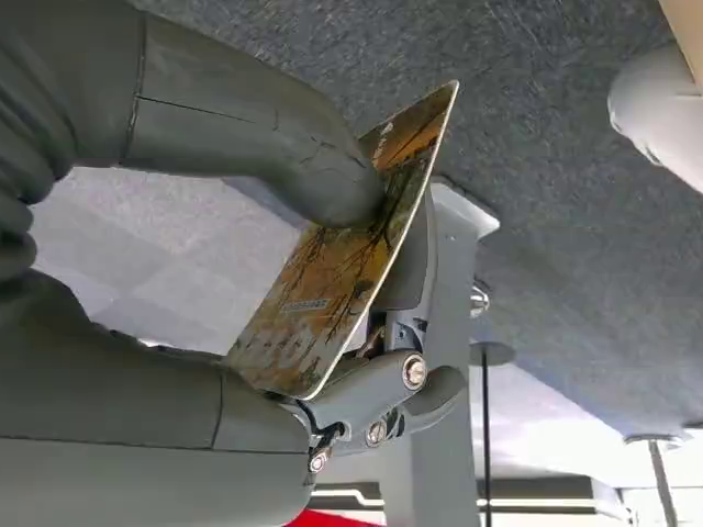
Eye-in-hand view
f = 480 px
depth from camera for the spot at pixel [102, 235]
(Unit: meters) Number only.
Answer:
1.616
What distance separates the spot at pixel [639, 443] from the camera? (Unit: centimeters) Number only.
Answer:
284.6
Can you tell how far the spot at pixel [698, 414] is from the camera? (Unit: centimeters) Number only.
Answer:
236.9
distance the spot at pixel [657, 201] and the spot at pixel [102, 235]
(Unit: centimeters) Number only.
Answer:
168.0
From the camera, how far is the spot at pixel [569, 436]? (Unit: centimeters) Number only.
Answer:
290.9
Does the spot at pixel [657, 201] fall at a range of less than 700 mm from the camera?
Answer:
no
